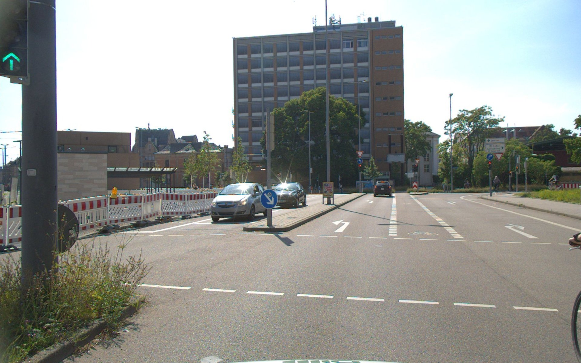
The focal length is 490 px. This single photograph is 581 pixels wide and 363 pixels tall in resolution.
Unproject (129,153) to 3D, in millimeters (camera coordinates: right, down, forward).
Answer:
(-17076, -2425, 50362)

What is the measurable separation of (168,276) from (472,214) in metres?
17.9

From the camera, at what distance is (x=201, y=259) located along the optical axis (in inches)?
377

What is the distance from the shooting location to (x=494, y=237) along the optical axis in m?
13.6

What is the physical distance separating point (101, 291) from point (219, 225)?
41.0 feet

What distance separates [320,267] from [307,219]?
369 inches

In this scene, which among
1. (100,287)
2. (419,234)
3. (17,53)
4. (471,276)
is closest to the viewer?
(17,53)

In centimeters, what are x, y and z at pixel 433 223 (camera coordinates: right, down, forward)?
(507, 156, 1795)

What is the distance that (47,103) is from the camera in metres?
5.05

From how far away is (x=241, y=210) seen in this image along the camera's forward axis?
19.0 m

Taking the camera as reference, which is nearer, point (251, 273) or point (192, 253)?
point (251, 273)

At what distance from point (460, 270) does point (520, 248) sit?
3.56m

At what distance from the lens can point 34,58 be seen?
4.97 metres

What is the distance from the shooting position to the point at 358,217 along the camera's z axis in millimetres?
20667

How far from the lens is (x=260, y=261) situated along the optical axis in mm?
9492

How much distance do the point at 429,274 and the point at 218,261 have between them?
3907mm

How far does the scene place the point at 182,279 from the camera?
7613 mm

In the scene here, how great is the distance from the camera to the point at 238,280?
758 centimetres

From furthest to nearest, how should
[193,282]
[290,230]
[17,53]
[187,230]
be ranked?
[187,230] > [290,230] > [193,282] > [17,53]

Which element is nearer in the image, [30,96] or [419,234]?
[30,96]

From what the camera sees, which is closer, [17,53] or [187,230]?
[17,53]

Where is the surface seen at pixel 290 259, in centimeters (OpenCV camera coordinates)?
(-9, 151, 956)

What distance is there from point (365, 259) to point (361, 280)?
2.15 meters
